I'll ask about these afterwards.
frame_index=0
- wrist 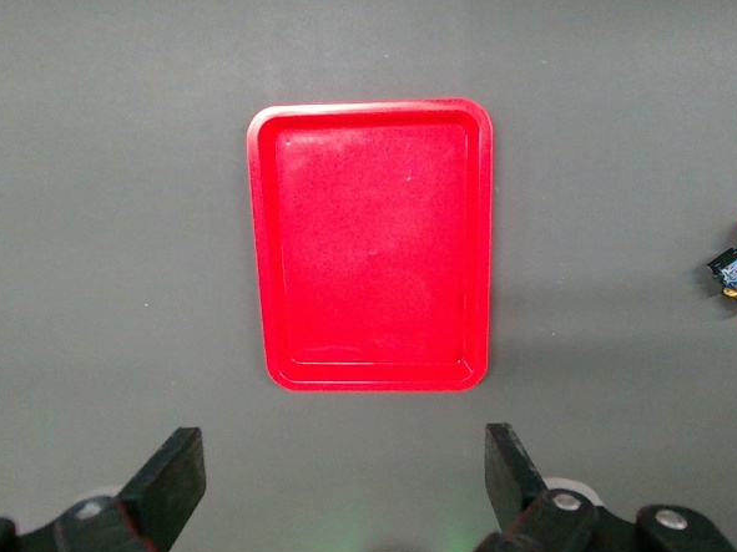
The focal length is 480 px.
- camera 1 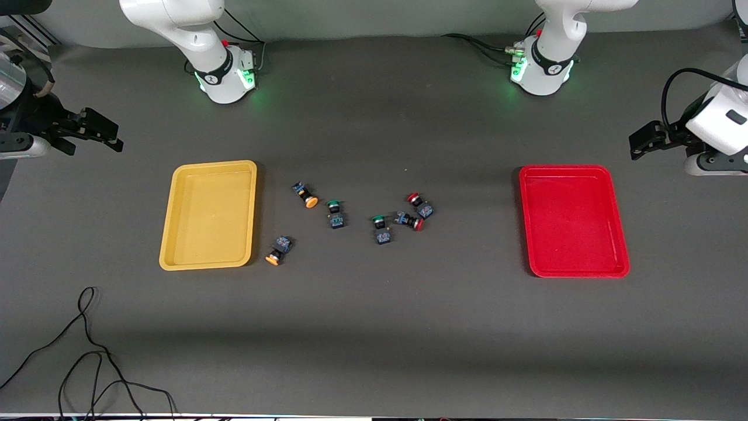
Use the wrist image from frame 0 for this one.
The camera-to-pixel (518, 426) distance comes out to 61 cm.
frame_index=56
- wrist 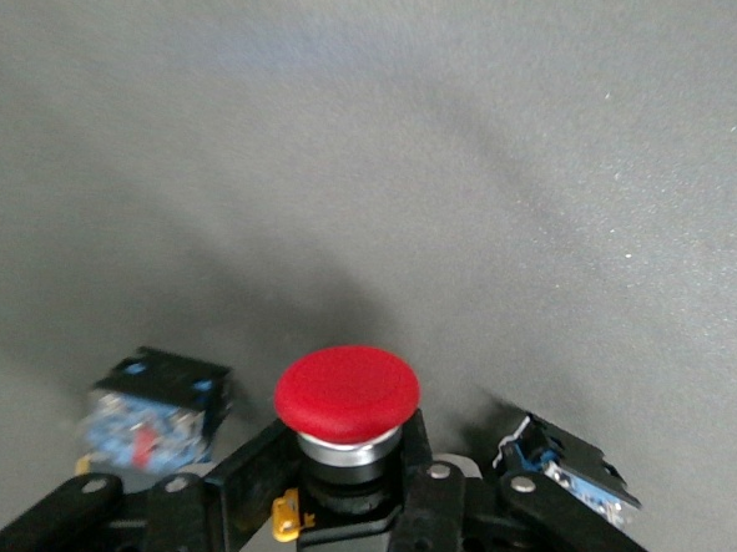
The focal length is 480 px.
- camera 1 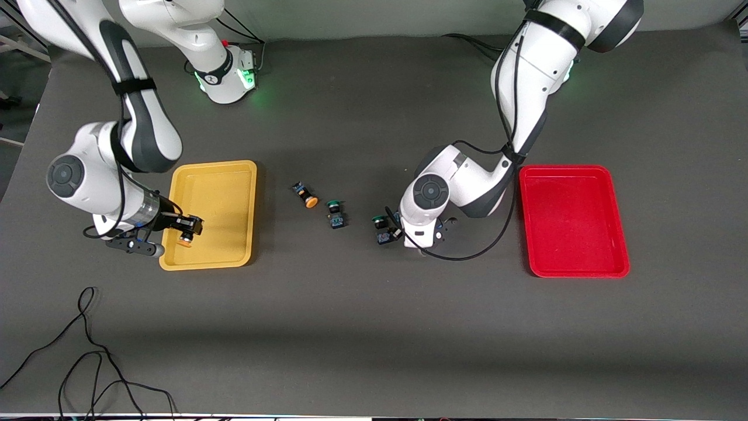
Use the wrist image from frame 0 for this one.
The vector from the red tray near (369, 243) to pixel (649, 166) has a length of 32 cm.
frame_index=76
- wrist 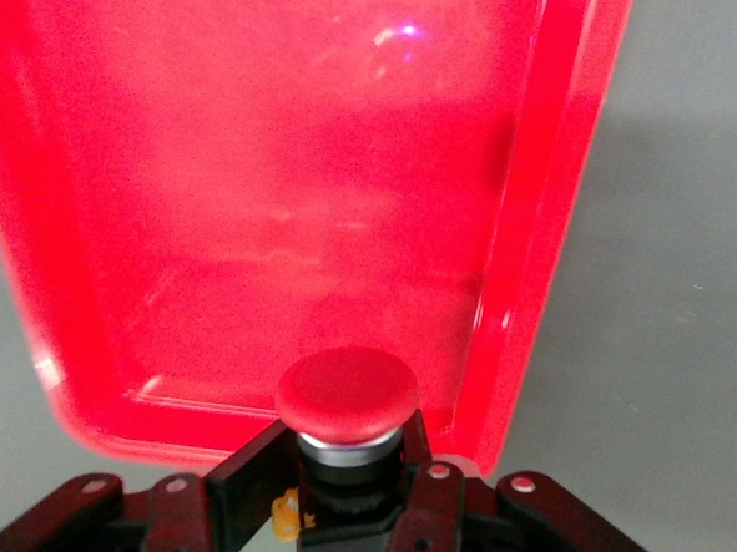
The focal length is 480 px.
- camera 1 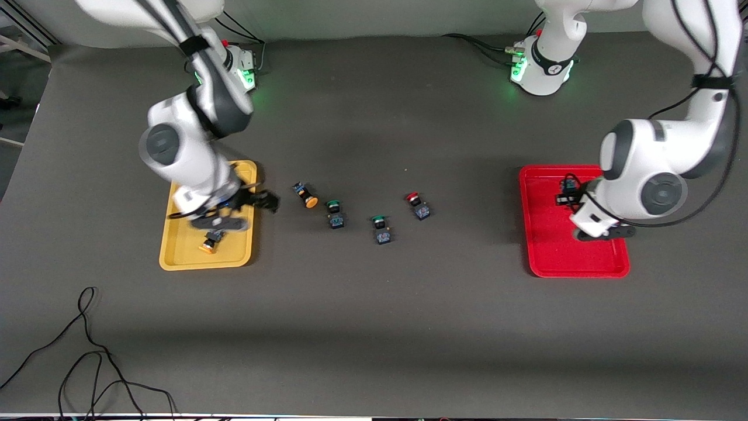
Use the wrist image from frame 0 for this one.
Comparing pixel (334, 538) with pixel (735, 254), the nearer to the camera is pixel (735, 254).
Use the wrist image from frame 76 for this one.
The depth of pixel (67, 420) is 30 cm.
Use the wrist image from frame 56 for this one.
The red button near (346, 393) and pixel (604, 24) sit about 12 cm from each other.
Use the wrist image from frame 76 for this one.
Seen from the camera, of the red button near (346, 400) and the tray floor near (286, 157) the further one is the tray floor.
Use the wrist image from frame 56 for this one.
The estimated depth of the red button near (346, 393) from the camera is 13 cm.
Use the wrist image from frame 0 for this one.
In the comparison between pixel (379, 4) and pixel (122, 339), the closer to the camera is pixel (379, 4).
